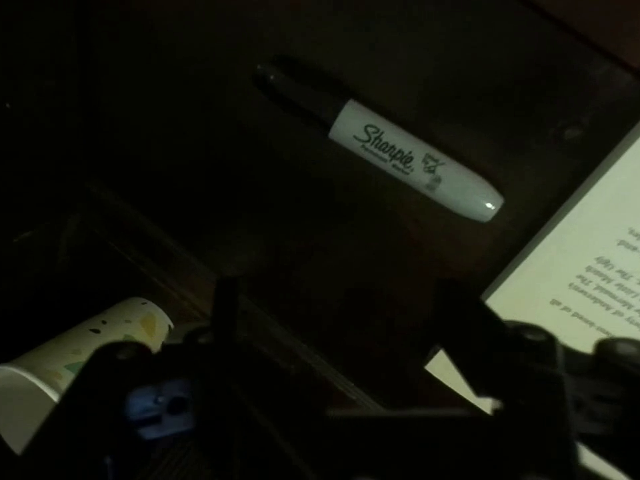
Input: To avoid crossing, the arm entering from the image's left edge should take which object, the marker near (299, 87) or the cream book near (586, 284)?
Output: The marker.
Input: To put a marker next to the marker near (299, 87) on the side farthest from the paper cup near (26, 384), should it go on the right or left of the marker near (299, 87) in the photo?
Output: Right.
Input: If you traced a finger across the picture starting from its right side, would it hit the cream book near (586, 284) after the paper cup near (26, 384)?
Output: No.
